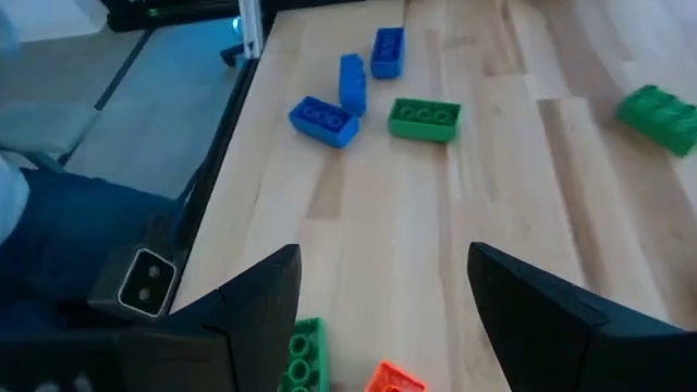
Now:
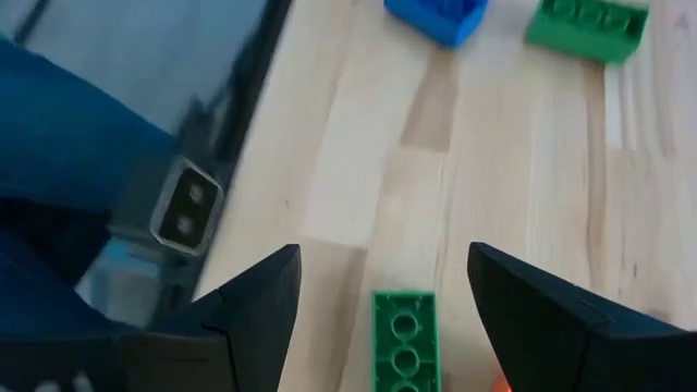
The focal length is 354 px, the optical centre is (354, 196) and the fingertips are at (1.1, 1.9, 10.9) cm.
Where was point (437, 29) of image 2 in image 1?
[328, 139]
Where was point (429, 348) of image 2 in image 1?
[315, 361]
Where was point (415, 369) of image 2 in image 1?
[305, 377]
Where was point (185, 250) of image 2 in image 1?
[145, 314]
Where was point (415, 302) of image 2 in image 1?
[306, 327]
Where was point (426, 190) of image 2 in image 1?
[324, 248]
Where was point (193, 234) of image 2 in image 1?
[152, 302]
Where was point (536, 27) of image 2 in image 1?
[393, 127]
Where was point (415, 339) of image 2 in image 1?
[305, 354]
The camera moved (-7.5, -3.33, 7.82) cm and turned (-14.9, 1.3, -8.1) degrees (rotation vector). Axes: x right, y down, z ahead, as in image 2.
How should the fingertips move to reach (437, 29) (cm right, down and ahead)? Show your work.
Match in image 1: (328, 139)
Lens distortion: small
Corrected for the turn = (328, 139) rotated by (14.9, -1.3, 8.1) degrees = (333, 34)
Shift in x = 333 − 437 = -104 px
Pixels from centre = 333 − 354 = -21 px
Depth = (focal length × move right − pixels from centre × move ahead) / shift = (354 × (-7.5) − (-21) × 7.82) / (-104) = (-2655 − (-164.22)) / (-104) = -2490.78 / (-104) = 23.9 cm
Right of the camera = (x − centre x) × depth / focal length = (437 − 354) × 23.9 / 354 = 5.6 cm
Down from the camera = (y − centre y) × depth / focal length = (29 − 196) × 23.9 / 354 = -11.3 cm
From the fingertips = (right, down, depth) − fingertips = (5.6, -11.3, 23.9) − (1.1, 1.9, 10.9) = (4.5, -13.2, 13.0) cm
Between the fingers? no
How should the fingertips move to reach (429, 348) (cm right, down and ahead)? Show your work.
Match in image 1: (315, 361)
Lens distortion: small
Corrected for the turn = (315, 361) rotated by (14.9, -1.3, 8.1) degrees = (295, 253)
Shift in x = 295 − 429 = -134 px
Pixels from centre = 295 − 354 = -59 px
Depth = (focal length × move right − pixels from centre × move ahead) / shift = (354 × (-7.5) − (-59) × 7.82) / (-134) = (-2655 − (-461.38)) / (-134) = -2193.62 / (-134) = 16.4 cm
Right of the camera = (x − centre x) × depth / focal length = (429 − 354) × 16.4 / 354 = 3.5 cm
Down from the camera = (y − centre y) × depth / focal length = (348 − 196) × 16.4 / 354 = 7.0 cm
From the fingertips = (right, down, depth) − fingertips = (3.5, 7.0, 16.4) − (1.1, 1.9, 10.9) = (2.4, 5.1, 5.5) cm
Between the fingers? no
